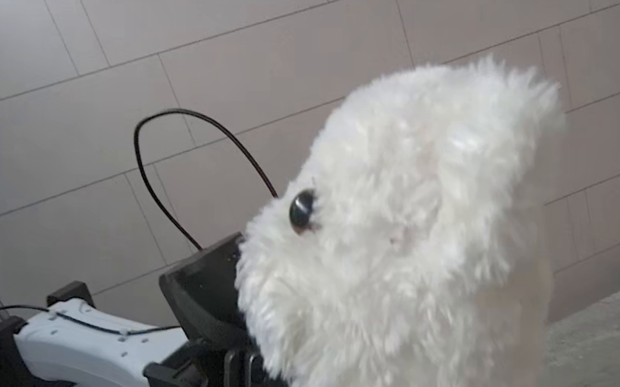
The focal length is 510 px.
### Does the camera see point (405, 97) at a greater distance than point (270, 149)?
no

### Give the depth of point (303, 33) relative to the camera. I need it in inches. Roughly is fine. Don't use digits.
thirty inches

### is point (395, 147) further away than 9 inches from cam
no

